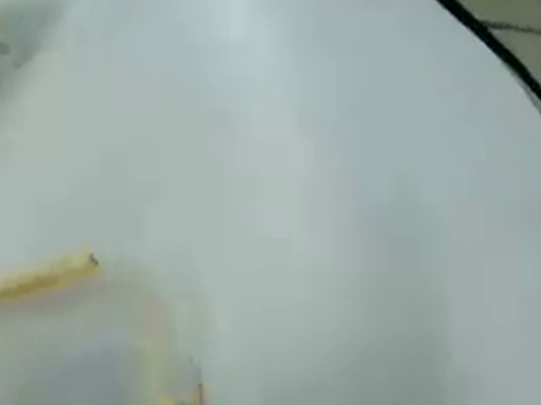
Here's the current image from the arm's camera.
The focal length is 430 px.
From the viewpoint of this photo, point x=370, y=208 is 231 mm away.
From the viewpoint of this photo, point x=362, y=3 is 370 mm away.
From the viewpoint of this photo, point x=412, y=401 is 167 mm away.
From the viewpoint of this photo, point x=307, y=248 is 221 mm away.
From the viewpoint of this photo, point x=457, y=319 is 188 mm away.
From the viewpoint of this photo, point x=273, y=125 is 280 mm away.
